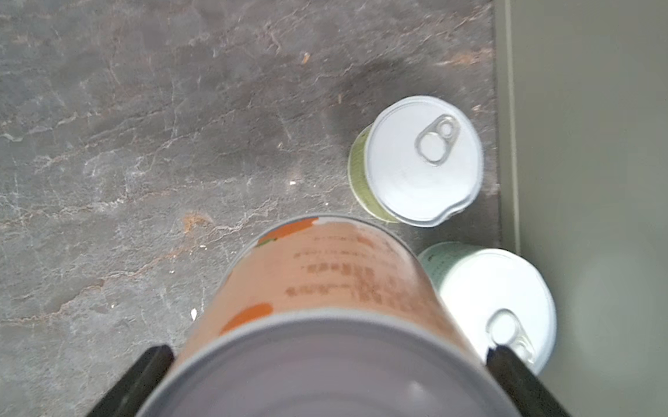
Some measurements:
1. the spot at (171, 153) vs the spot at (624, 235), which is further away
The spot at (171, 153), I'd say.
2. How far does the spot at (74, 260) lie from the point of view of this shot? Roughly is fine.
About 0.27 m from the camera.
3. So how far away from us is the spot at (108, 146) in this picture? Roughly is fine.
0.27 m, roughly.
4. Estimate the camera's range to the spot at (343, 355). Roughly is fine.
Roughly 0.07 m from the viewpoint.
5. Tell me the distance from the viewpoint to the spot at (81, 222). Roughly is fine.
Estimated at 0.27 m.
